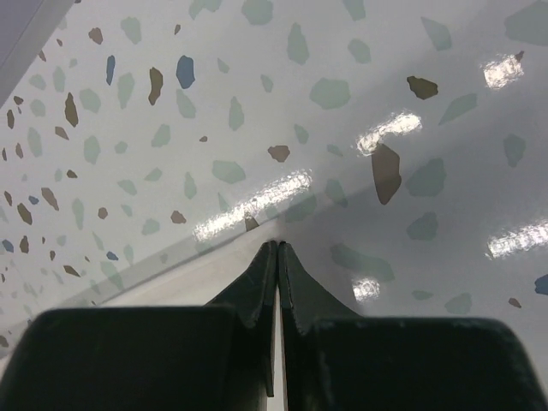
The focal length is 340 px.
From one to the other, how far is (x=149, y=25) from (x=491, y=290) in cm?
20.8

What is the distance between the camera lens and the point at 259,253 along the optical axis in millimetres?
129

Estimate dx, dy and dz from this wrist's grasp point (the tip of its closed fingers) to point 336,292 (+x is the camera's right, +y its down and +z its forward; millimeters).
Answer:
(30, 24, 23)

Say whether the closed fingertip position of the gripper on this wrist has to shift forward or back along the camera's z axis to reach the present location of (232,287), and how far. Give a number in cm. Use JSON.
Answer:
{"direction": "back", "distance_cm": 5.6}

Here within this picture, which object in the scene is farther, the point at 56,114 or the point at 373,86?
the point at 56,114

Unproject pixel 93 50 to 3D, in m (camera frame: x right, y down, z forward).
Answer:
(-0.109, -0.093, 0.194)

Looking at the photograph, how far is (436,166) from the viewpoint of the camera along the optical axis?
13.8 cm

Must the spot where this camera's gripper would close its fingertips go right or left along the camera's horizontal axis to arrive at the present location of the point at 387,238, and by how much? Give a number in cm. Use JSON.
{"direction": "right", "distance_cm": 5.0}

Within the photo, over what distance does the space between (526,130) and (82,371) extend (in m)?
0.149

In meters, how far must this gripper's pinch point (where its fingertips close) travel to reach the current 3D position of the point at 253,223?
0.036

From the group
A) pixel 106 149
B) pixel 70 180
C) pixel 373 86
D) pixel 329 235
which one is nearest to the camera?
pixel 373 86

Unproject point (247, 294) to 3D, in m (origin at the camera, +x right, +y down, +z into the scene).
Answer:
(-0.009, 0.022, 0.088)

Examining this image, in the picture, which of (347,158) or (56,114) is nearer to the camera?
(347,158)

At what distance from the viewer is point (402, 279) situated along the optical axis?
15.6 centimetres

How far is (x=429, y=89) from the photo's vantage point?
13.1 cm

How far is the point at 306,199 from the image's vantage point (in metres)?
0.165

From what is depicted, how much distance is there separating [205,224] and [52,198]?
0.137m

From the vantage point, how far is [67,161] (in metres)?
0.229

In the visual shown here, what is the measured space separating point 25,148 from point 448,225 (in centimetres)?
28.3

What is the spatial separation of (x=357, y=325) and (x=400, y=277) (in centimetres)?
13.4

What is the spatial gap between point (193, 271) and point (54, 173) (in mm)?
129

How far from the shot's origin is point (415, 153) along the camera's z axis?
13.9 centimetres

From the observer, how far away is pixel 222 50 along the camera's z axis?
16.2 centimetres

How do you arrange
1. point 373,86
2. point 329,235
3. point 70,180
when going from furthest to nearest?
point 70,180
point 329,235
point 373,86

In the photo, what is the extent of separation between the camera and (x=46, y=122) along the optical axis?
227 millimetres

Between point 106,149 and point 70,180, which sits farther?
point 70,180

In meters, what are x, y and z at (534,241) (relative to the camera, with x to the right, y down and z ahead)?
(0.099, 0.012, 0.130)
